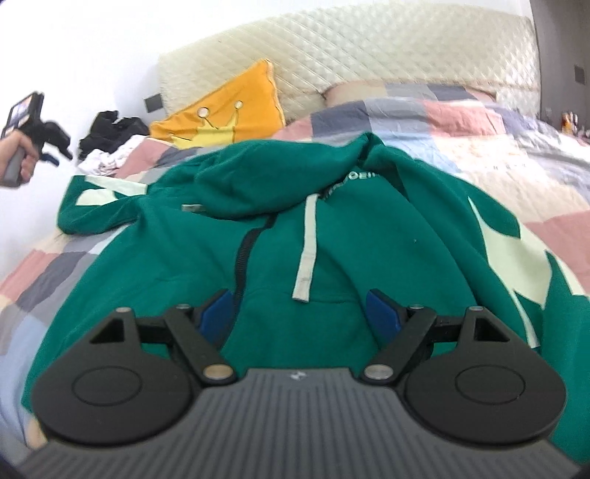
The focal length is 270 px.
- d_depth(the spot at (208, 102), the spot at (365, 203)) (cm): 67.8
- distance camera to the spot at (86, 83) (cm): 105.2
- farther from lens, the spot at (66, 197) or the spot at (204, 246): spot at (66, 197)
